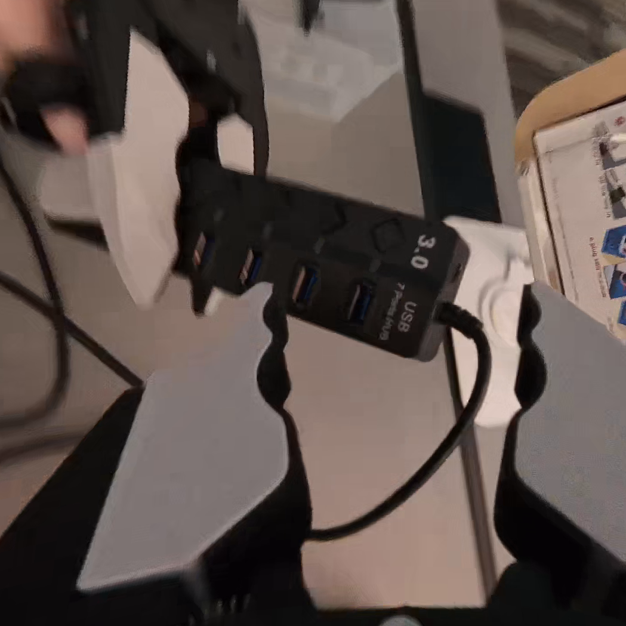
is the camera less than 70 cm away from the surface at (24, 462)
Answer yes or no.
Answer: Yes.
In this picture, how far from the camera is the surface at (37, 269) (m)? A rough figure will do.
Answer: Estimated at 0.36 m.
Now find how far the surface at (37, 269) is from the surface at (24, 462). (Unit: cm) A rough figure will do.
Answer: Roughly 12 cm.
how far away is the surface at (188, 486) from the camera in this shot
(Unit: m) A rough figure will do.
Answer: 0.08 m.
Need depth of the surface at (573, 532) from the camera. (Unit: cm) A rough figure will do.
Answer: Maybe 6 cm.
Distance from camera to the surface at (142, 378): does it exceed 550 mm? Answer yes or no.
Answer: No.
